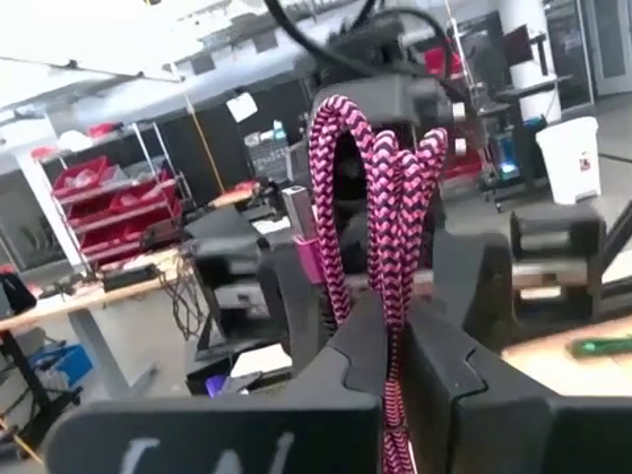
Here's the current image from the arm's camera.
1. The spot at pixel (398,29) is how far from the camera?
approximately 0.7 feet
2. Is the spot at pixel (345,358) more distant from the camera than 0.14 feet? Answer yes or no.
yes
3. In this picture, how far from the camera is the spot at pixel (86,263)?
approximately 15.7 feet
